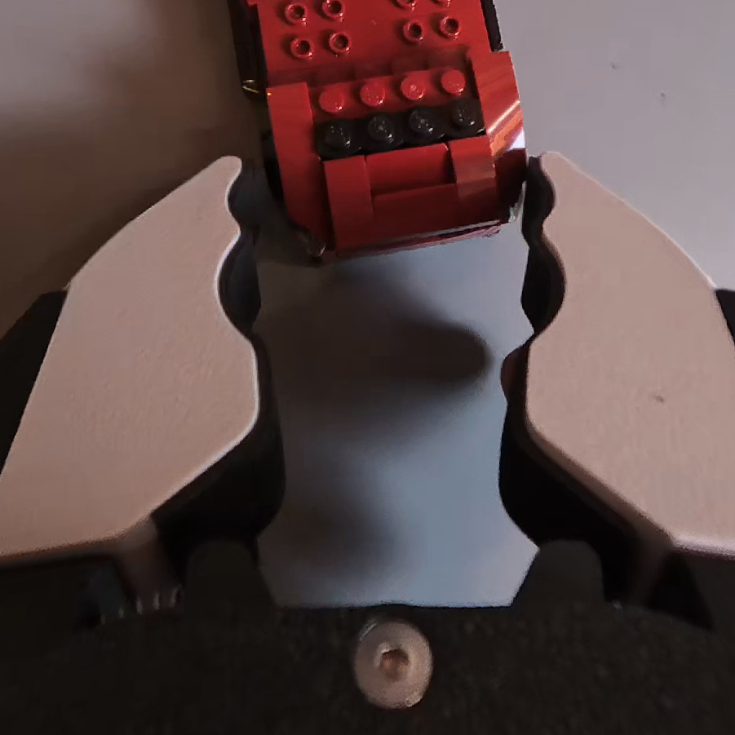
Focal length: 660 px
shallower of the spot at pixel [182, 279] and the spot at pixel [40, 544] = The spot at pixel [40, 544].
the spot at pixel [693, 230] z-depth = 158 millimetres.
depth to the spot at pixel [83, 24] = 151 millimetres.
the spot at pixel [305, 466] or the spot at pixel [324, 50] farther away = The spot at pixel [305, 466].
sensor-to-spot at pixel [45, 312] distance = 90 millimetres.
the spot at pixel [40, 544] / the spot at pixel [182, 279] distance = 38 millimetres.
